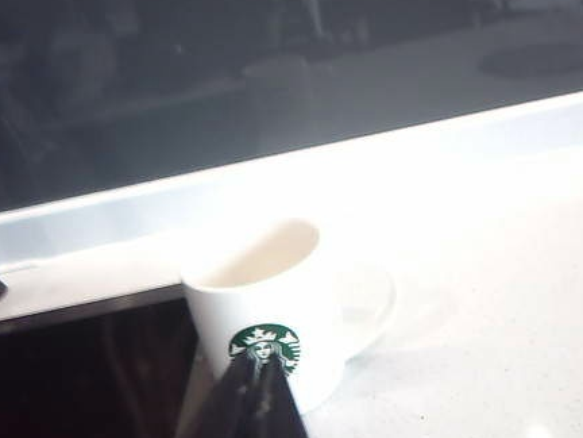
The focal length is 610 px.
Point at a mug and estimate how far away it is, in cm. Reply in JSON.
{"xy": [263, 303], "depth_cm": 31.7}
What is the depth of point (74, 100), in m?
0.589
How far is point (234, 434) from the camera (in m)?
0.080
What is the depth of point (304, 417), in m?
0.342
